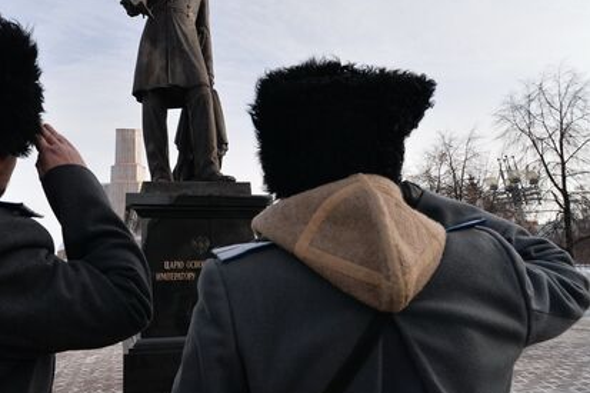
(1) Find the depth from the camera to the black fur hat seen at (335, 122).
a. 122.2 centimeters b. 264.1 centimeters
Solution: a
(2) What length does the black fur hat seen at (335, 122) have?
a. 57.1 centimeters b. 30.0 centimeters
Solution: b
